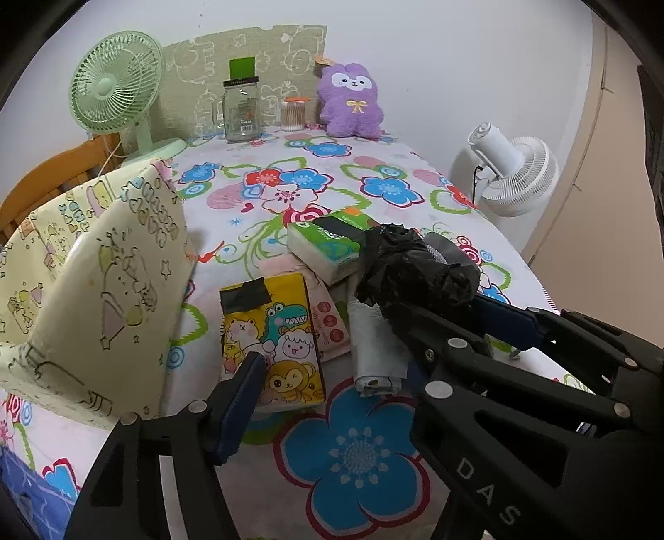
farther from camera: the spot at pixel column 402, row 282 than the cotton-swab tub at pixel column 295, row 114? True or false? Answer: False
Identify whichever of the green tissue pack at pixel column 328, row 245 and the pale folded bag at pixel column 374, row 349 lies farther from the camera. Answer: green tissue pack
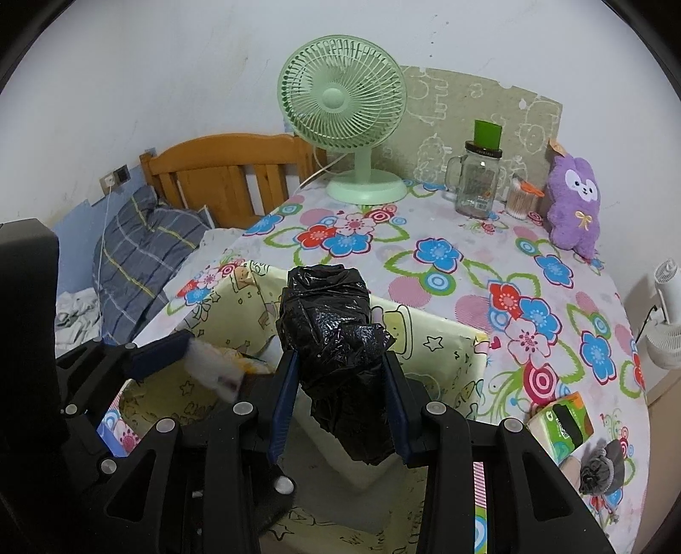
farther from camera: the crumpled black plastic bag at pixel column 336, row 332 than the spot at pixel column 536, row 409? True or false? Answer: False
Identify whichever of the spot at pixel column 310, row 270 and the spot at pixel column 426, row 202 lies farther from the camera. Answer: spot at pixel column 426, row 202
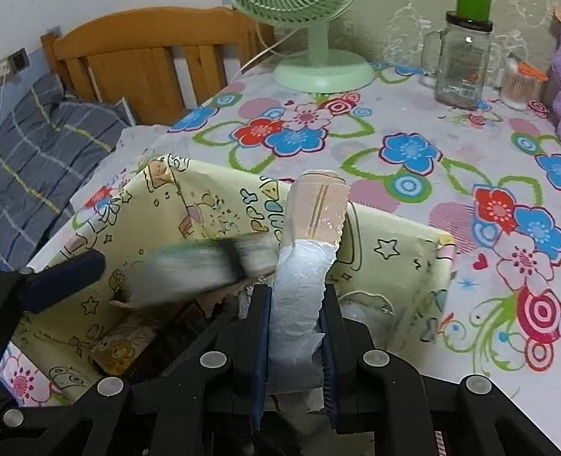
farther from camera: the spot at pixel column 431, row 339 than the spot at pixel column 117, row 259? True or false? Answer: False
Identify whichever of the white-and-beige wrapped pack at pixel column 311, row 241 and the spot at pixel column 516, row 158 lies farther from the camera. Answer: spot at pixel column 516, row 158
